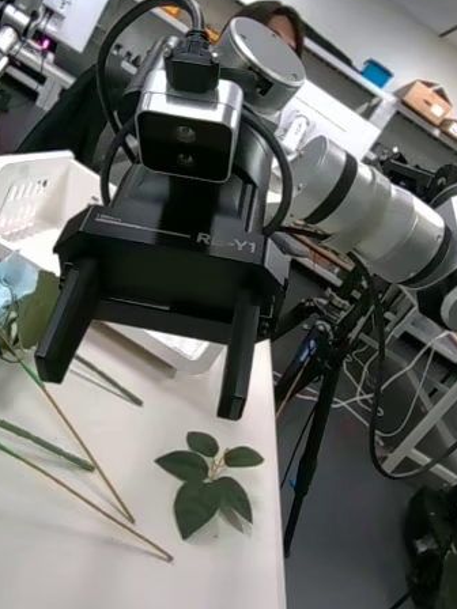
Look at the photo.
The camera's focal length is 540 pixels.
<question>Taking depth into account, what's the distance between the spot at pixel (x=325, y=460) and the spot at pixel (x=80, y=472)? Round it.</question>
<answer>The Euclidean distance from the spot at pixel (x=325, y=460) to the spot at pixel (x=80, y=472) measures 220 cm.</answer>
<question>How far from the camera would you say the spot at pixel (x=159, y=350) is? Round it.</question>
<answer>The spot at pixel (x=159, y=350) has a depth from the camera of 67 cm.</answer>
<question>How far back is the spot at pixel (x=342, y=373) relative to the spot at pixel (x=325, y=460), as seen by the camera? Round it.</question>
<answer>Along the depth axis, the spot at pixel (x=342, y=373) lies beyond the spot at pixel (x=325, y=460) by 119 cm.</answer>
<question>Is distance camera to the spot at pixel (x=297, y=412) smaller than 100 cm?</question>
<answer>no</answer>
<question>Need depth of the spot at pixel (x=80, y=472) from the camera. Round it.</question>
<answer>Along the camera's viewing axis, the spot at pixel (x=80, y=472) is 46 cm out.</answer>
